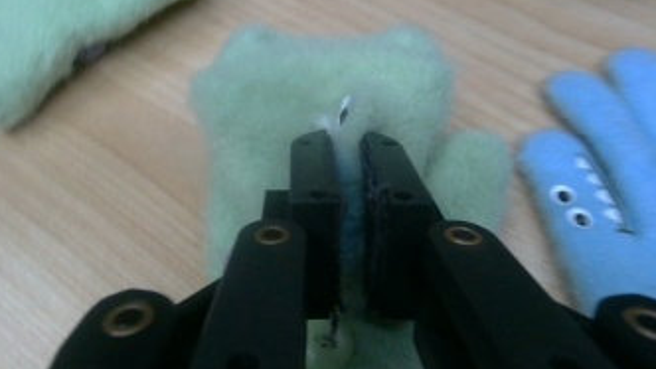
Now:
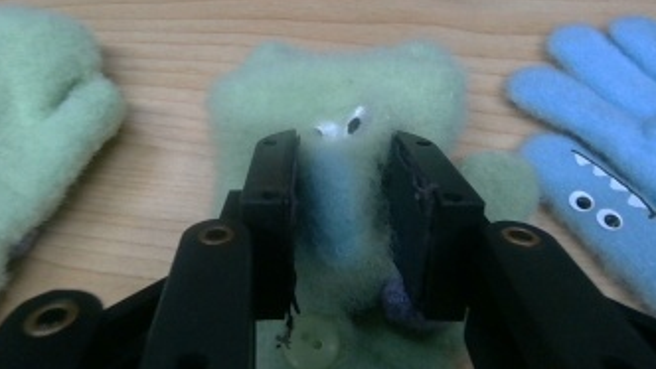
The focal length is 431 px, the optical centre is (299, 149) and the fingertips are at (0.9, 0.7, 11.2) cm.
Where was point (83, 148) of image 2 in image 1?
out of view
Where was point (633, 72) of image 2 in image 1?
out of view
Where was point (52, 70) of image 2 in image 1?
out of view
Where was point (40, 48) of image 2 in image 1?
out of view
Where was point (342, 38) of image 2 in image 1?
out of view
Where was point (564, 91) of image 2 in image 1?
[599, 102]
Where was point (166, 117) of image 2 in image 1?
[239, 0]
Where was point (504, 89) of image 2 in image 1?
[544, 82]
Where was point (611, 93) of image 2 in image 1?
[648, 121]
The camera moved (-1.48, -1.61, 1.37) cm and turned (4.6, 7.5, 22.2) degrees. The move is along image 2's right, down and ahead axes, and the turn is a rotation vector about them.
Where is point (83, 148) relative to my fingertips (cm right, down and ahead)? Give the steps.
In image 1: out of view, so can't triangulate
Estimated depth ≈ 12.1 cm
Right of the camera = (x - centre x) * depth / focal length = (83 - 299) * 12.1 / 431 = -6.1 cm
Down from the camera = (y - centre y) * depth / focal length = (148 - 149) * 12.1 / 431 = 0.0 cm
Offset = (right, down, depth) - fingertips = (-6.1, 0.0, 12.1) - (0.9, 0.7, 11.2) = (-7.0, -0.7, 0.9) cm
Would the fingertips close on that exact spot? no
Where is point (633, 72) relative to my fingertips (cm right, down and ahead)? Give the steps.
In image 1: out of view, so can't triangulate
Estimated depth ≈ 12.5 cm
Right of the camera = (x - centre x) * depth / focal length = (633 - 299) * 12.5 / 431 = 9.7 cm
Down from the camera = (y - centre y) * depth / focal length = (72 - 149) * 12.5 / 431 = -2.2 cm
Offset = (right, down, depth) - fingertips = (9.7, -2.2, 12.5) - (0.9, 0.7, 11.2) = (8.8, -2.9, 1.3) cm
Would the fingertips close on that exact spot? no
